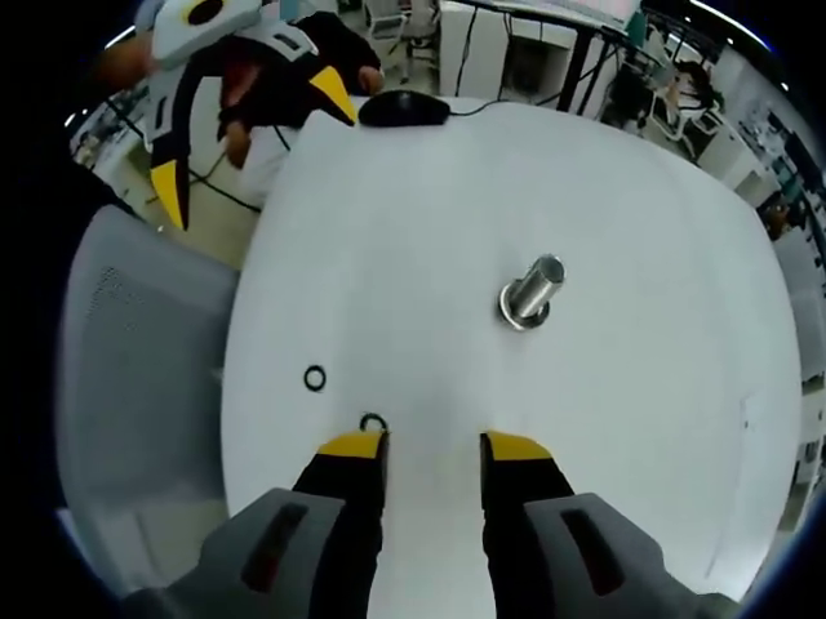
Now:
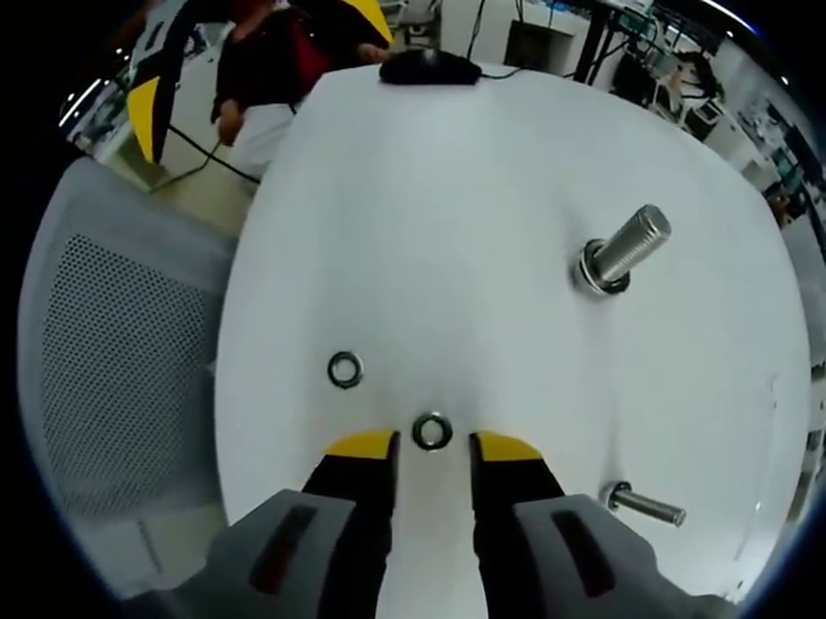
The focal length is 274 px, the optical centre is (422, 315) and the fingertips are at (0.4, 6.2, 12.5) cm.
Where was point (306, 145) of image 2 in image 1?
[297, 185]
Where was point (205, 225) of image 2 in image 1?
[213, 259]
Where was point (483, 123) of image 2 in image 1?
[449, 162]
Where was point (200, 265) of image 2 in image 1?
[208, 292]
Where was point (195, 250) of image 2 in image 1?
[204, 281]
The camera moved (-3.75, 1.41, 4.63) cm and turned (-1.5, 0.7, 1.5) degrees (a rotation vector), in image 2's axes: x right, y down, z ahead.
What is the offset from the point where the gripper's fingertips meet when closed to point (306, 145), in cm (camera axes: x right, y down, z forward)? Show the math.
In image 1: (297, 185)
Lens distortion: too large to triangulate
Depth ≈ 18.9 cm
Right of the camera ≈ -10.1 cm
Down from the camera ≈ -14.9 cm
Offset = (right, down, depth) - fingertips = (-10.1, -14.9, 18.9) - (0.4, 6.2, 12.5) = (-10.5, -21.1, 6.4) cm
Between the fingers? no
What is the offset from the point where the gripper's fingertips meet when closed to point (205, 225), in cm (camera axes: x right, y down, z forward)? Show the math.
In image 1: (213, 259)
Lens distortion: too large to triangulate
Depth ≈ 14.6 cm
Right of the camera ≈ -15.9 cm
Down from the camera ≈ -6.7 cm
Offset = (right, down, depth) - fingertips = (-15.9, -6.7, 14.6) - (0.4, 6.2, 12.5) = (-16.3, -12.9, 2.1) cm
Between the fingers? no
